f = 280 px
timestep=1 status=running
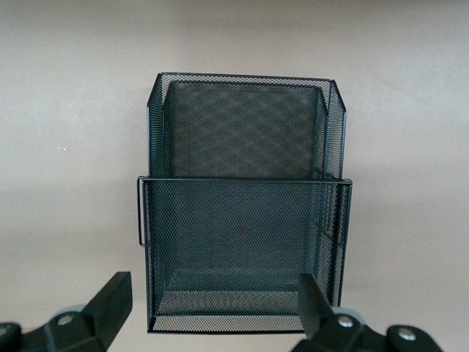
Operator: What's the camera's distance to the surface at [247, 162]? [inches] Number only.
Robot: 18.8
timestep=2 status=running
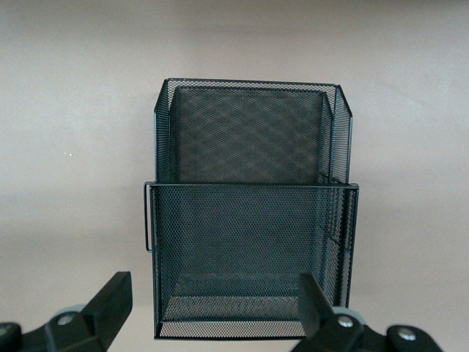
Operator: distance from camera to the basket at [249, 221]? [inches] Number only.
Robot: 18.8
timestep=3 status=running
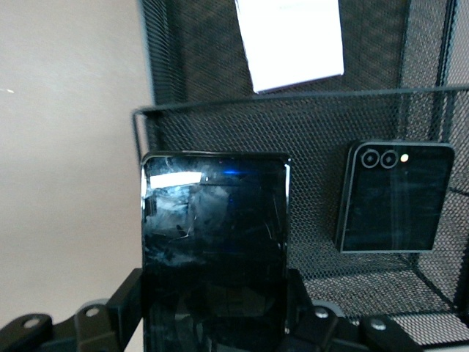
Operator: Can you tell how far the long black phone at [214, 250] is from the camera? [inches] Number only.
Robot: 5.5
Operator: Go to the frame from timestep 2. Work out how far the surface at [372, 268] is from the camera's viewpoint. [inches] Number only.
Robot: 20.2
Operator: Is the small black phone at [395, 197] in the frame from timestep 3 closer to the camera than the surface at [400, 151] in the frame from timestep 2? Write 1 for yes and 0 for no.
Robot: 1
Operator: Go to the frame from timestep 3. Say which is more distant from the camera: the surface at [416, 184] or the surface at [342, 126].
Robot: surface at [342, 126]
